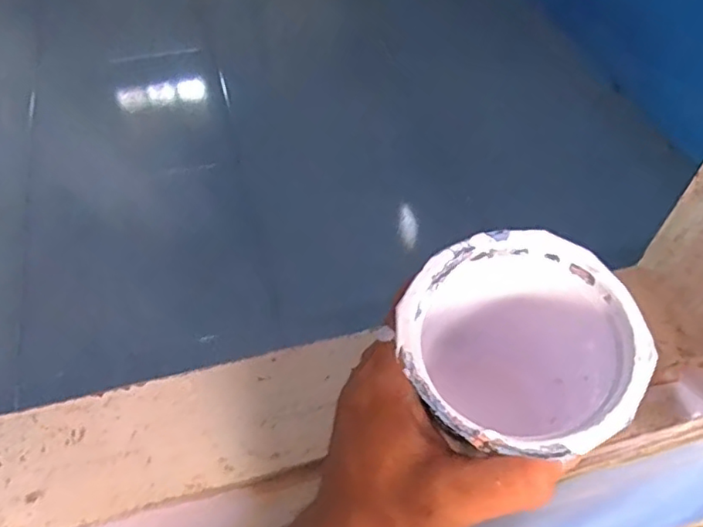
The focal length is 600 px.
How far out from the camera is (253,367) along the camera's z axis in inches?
13.73

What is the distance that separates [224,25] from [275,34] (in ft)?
0.496

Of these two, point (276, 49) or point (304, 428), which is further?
point (276, 49)

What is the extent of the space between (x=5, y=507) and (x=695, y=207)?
40.1 centimetres

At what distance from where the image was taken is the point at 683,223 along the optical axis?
0.350 meters

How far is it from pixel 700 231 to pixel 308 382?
0.239 m

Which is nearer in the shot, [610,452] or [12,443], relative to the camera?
[12,443]

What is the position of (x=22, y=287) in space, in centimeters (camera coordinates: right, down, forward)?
(-65.2, 4.7, 118.7)

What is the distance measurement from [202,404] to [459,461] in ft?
0.523

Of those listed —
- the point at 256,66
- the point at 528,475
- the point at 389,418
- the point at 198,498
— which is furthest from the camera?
the point at 256,66

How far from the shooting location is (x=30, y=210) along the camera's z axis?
45.62 inches

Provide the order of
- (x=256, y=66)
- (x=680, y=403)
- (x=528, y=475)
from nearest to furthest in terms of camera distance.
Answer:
(x=528, y=475) → (x=680, y=403) → (x=256, y=66)

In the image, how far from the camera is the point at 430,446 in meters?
0.246

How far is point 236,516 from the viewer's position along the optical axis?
1.006 feet

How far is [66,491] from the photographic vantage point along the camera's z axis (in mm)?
307

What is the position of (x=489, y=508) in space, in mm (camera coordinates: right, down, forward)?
(53, 95, 232)

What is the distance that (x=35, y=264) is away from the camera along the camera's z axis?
1.173 meters

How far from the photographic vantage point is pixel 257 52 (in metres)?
1.785

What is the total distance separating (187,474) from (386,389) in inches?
5.02

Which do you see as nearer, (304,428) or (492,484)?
(492,484)

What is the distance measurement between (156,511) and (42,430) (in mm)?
80

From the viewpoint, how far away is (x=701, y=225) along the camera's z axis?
33.7 cm

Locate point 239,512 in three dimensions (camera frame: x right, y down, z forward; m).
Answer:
(-0.058, 0.128, 0.308)
